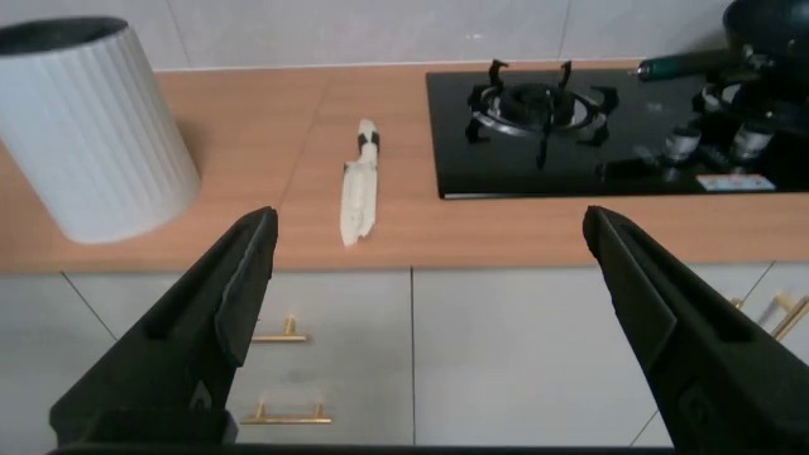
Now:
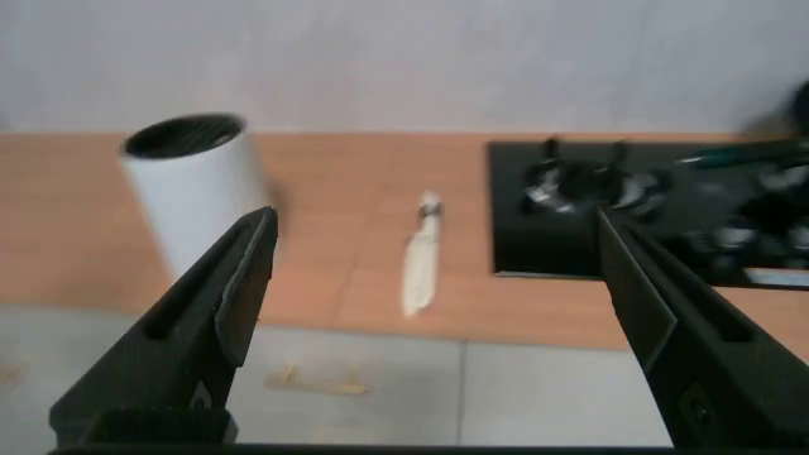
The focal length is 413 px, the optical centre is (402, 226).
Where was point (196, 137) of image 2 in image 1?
[63, 36]
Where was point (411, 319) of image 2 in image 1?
[351, 248]
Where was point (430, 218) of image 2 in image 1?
[369, 145]
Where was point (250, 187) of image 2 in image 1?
[143, 103]
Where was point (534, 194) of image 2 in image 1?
[480, 118]
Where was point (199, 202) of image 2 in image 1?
[69, 117]
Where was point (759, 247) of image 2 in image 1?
[703, 156]
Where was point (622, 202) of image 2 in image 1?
[571, 123]
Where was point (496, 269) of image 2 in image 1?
[441, 193]
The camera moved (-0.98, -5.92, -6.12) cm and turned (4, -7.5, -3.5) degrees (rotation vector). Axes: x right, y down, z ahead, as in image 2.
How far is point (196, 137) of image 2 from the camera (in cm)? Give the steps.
Same point in image 1: (63, 36)
Lens distortion: small
With the camera's turn undone = (63, 36) rotated by (-4, 7.5, 3.5) degrees = (163, 68)
Shift in y = 68 − 137 = -69 px
Pixels from centre = 68 − 226 = -158 px
Depth = (focal length × move down − pixels from centre × move ahead) ÷ shift = (413 × (-5.92) − (-158) × (-6.12)) ÷ (-69) = (-2444.96 − 966.96) ÷ (-69) = -3411.92 ÷ (-69) = 49.4 cm
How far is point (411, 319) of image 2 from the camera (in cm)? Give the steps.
Same point in image 1: (351, 248)
Lens distortion: small
With the camera's turn undone = (351, 248) rotated by (-4, 7.5, 3.5) degrees = (403, 275)
Shift in y = 275 − 319 = -44 px
Pixels from centre = 275 − 226 = 49 px
Depth = (focal length × move down − pixels from centre × move ahead) ÷ shift = (413 × (-5.92) − 49 × (-6.12)) ÷ (-44) = (-2444.96 − (-299.88)) ÷ (-44) = -2145.08 ÷ (-44) = 48.8 cm
